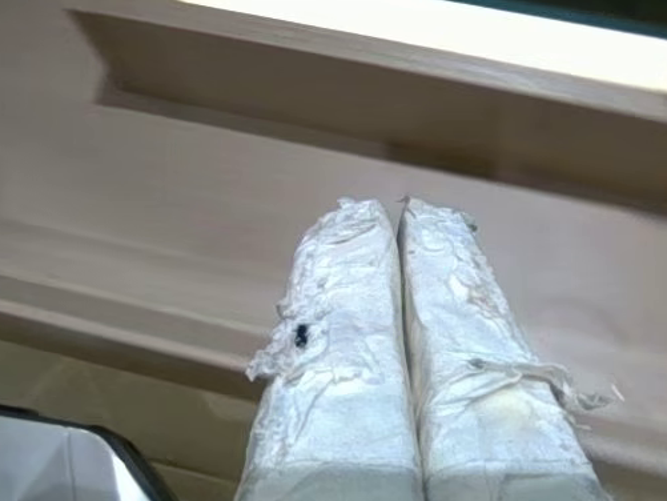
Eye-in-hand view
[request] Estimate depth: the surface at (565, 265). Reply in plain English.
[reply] Approximately 58.3 cm.
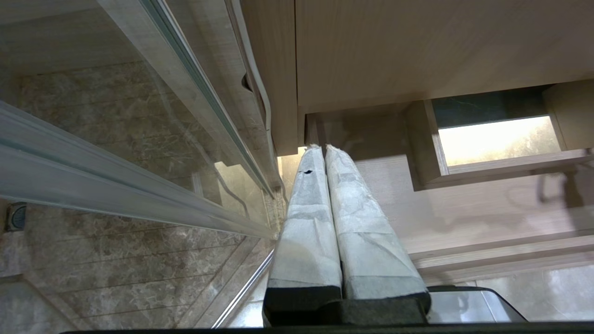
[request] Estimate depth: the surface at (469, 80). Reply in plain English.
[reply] Approximately 53.4 cm.
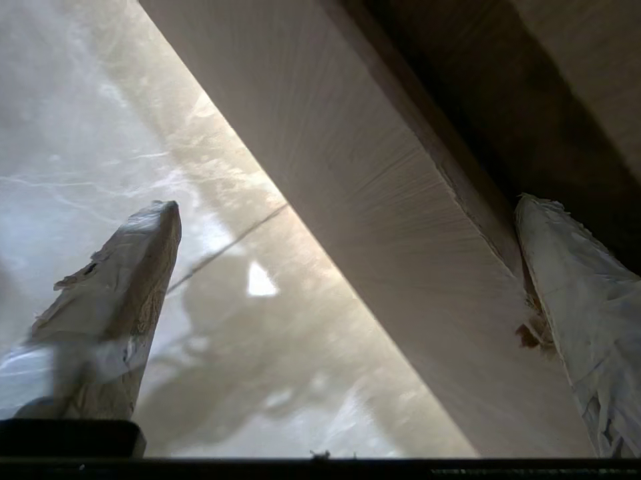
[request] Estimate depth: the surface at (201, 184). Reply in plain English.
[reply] Approximately 49.0 cm.
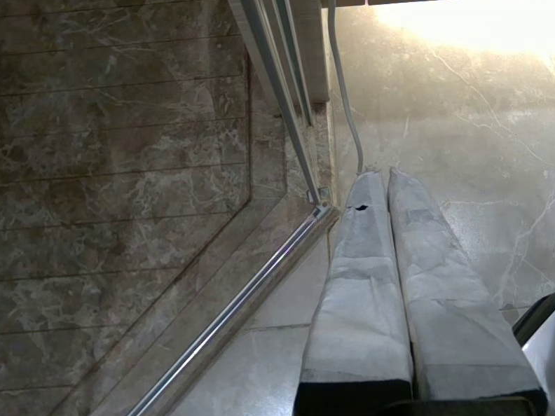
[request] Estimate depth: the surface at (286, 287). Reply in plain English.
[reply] Approximately 69.3 cm.
